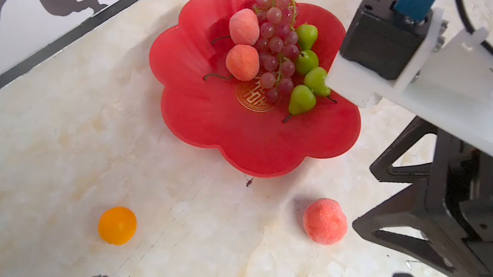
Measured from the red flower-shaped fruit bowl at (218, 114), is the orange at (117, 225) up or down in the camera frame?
Down
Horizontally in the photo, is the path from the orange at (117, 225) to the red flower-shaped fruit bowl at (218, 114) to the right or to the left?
Right
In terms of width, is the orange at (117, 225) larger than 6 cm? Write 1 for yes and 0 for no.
0
